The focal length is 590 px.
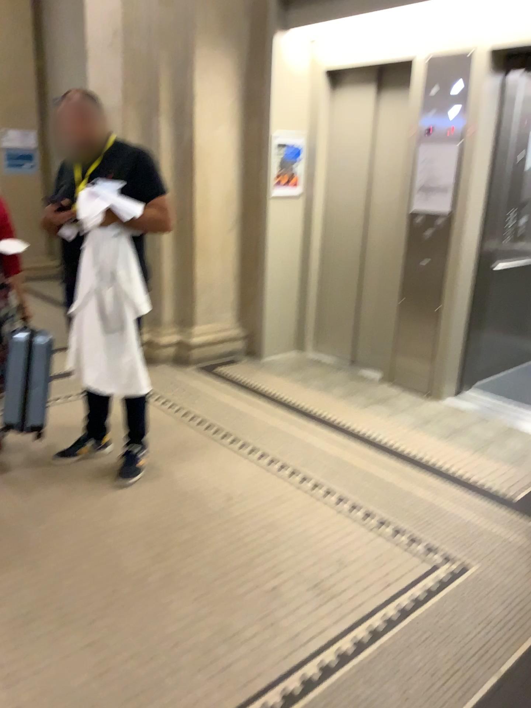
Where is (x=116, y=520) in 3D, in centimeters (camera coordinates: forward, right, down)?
(258, -66, 73)

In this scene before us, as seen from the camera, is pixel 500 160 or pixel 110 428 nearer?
pixel 110 428

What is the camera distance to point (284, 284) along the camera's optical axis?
15.6 feet

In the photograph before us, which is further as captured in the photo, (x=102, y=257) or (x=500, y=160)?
(x=500, y=160)

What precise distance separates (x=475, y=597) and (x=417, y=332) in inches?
85.6

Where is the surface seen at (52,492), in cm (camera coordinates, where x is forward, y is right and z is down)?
(277, -100, 66)

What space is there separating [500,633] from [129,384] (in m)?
1.79

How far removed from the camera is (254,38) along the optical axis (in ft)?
14.0

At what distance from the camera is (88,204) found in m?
2.50

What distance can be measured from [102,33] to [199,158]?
1.10 metres

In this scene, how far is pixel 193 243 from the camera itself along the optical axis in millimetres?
4445

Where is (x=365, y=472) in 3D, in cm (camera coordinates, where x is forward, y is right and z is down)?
(308, 51, 63)

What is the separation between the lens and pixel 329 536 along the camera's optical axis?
2.53 metres

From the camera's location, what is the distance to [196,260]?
177 inches

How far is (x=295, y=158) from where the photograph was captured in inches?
176

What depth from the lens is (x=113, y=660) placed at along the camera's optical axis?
6.04 feet

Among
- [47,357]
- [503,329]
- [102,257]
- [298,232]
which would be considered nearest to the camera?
[102,257]

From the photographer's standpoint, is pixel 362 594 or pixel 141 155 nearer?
pixel 362 594

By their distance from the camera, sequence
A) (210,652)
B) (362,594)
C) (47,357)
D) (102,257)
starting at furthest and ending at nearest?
1. (47,357)
2. (102,257)
3. (362,594)
4. (210,652)

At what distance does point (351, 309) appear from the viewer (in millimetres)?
4695

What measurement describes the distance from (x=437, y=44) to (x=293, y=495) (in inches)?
112

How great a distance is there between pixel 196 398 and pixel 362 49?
263 cm

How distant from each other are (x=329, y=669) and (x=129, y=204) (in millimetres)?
1948
